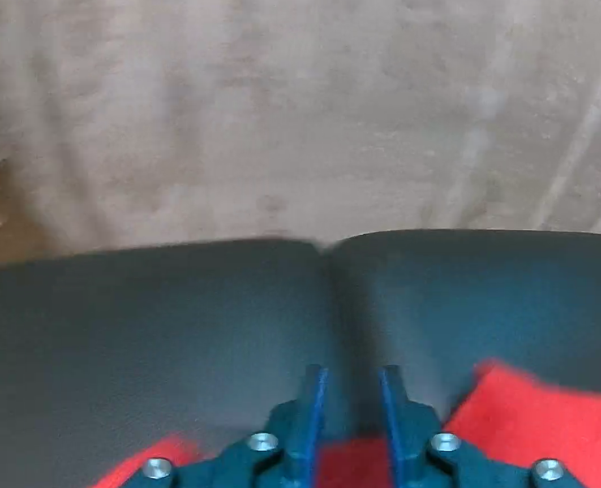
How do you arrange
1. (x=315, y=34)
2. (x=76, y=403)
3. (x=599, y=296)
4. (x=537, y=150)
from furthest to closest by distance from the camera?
(x=537, y=150)
(x=315, y=34)
(x=599, y=296)
(x=76, y=403)

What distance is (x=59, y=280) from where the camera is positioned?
0.213 metres

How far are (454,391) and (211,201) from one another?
1.298ft

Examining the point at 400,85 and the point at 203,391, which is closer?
the point at 203,391

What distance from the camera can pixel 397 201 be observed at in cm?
47.4

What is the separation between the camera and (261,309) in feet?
0.643

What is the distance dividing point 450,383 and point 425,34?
34.5 centimetres

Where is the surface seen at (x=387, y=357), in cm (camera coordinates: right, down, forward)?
(4.6, 6.1, 17.5)

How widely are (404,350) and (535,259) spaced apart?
0.471 feet

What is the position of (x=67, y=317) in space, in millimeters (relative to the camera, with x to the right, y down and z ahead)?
(-162, 44, 193)

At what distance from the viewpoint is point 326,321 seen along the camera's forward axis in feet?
0.627

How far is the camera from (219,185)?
45.1cm

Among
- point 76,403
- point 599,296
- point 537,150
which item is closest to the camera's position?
point 76,403

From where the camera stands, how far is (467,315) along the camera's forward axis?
19.3 centimetres

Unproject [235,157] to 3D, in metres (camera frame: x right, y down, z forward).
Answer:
(-0.084, -0.109, 0.423)

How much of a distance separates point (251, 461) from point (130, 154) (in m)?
0.435

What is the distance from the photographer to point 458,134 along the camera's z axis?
1.299 feet

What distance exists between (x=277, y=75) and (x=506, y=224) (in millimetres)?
424

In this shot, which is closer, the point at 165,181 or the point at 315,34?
the point at 315,34

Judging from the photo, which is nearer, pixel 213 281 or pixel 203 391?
pixel 203 391

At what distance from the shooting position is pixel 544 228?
502 millimetres

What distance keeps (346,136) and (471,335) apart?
29.4 centimetres

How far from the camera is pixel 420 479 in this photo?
6.2 centimetres
